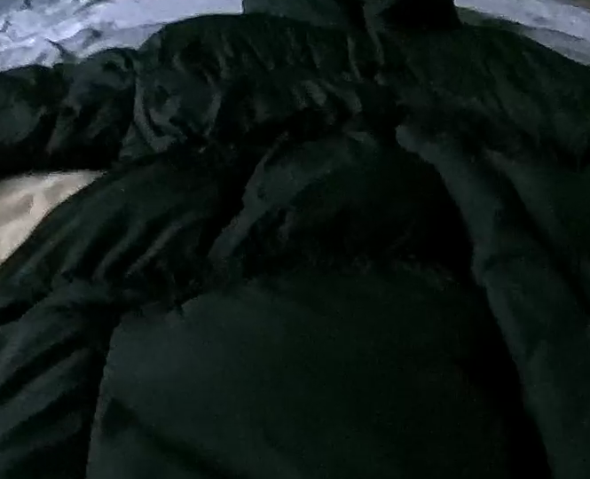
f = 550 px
<question>Which sits further from the lens, the spot at pixel (158, 477) or the spot at pixel (173, 249)?</question>
<answer>I'd go with the spot at pixel (173, 249).</answer>
<question>Estimate how far the spot at pixel (508, 38) lies from the spot at pixel (310, 289) in the physical scene.</question>
<answer>Straight line: 56.0 cm.</answer>
<question>For this image, determine the depth of the spot at pixel (103, 13).</question>
<answer>91.0 cm, roughly.</answer>
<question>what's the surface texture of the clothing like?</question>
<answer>It's puffy and quilted, with wrinkles gathered along the seams.</answer>
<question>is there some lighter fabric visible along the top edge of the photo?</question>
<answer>Yes, there's pale greyish fabric along the top edge.</answer>
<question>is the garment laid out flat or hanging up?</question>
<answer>It's laid out flat on a surface.</answer>
<question>distance from camera to the long black puffer coat @ (315, 314)?</question>
<answer>Maybe 22.9 cm.</answer>
